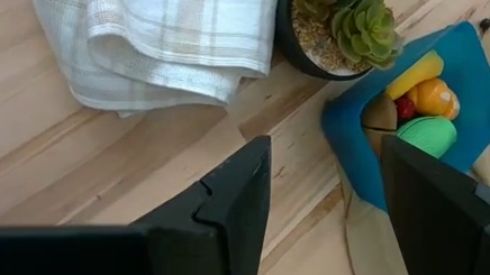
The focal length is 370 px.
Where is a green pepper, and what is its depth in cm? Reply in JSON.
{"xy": [426, 135], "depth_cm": 37.1}
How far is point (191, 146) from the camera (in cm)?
28.6
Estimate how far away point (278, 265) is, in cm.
32.0
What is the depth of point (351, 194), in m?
0.364
